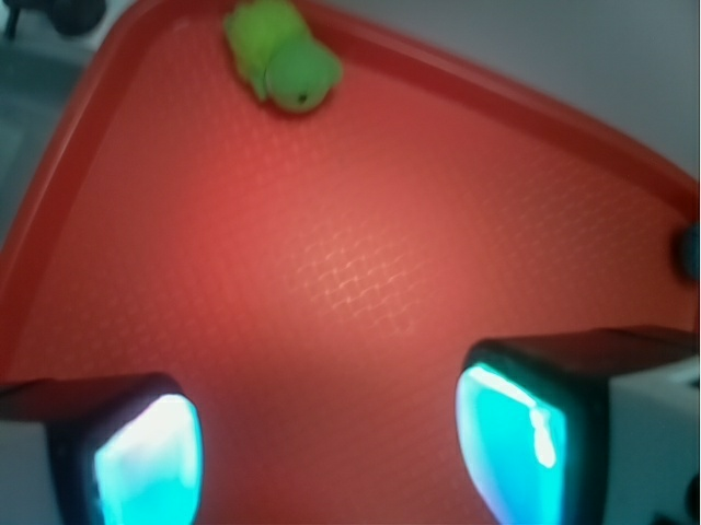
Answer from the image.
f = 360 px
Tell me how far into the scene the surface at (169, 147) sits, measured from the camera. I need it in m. About 0.189 m from the camera.
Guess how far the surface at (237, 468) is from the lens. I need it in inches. Close to 6.8 in.
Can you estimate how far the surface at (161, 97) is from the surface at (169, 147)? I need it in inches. Approximately 1.2 in.
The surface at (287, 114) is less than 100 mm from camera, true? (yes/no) no
